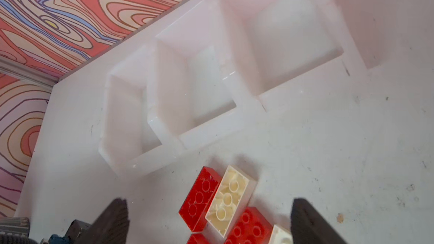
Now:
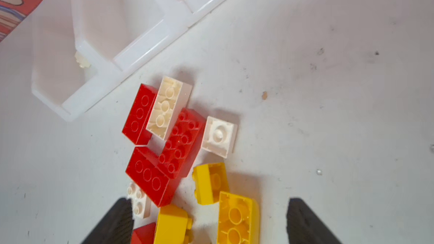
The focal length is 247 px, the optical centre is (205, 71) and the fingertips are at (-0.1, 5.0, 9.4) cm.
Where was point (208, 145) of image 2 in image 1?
out of view
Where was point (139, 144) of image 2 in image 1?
[196, 231]
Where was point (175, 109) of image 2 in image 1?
[239, 206]
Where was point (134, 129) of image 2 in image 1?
[192, 214]
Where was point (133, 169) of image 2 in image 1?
out of view
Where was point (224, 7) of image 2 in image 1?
[295, 105]
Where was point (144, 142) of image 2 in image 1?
[200, 229]
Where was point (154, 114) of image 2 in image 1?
[214, 203]
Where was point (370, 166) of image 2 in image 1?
out of view
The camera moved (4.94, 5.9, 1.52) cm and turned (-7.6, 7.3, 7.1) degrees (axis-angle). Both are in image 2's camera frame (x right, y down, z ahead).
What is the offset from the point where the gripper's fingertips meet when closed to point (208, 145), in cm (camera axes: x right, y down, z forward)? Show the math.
Match in image 1: out of view, so can't triangulate
Depth ≈ 25.8 cm
Right of the camera ≈ 0.3 cm
Down from the camera ≈ 7.2 cm
Offset = (right, down, depth) - fingertips = (0.3, 7.2, 25.8) - (-0.1, 5.0, 9.4) = (0.4, 2.2, 16.4) cm
Is that point where the fingertips would close? no
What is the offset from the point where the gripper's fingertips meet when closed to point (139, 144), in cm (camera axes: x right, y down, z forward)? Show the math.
Match in image 1: (196, 231)
Lens distortion: small, but non-square pixels can throw off triangulation
Depth ≈ 30.1 cm
Right of the camera ≈ -8.0 cm
Down from the camera ≈ 8.3 cm
Offset = (right, down, depth) - fingertips = (-8.0, 8.3, 30.1) - (-0.1, 5.0, 9.4) = (-7.9, 3.3, 20.7) cm
Is that point where the fingertips would close? no
